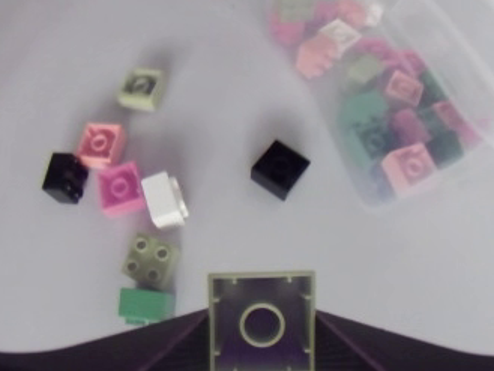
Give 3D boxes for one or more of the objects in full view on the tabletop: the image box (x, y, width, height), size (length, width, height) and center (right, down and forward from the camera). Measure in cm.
black toy brick: [42, 153, 47, 51], [3.1, 2.9, 3.1], [-14.0, -0.5, 24.4] cm
white toy brick: [141, 171, 48, 59], [3.5, 2.4, 3.0], [-5.7, 1.2, 23.9] cm

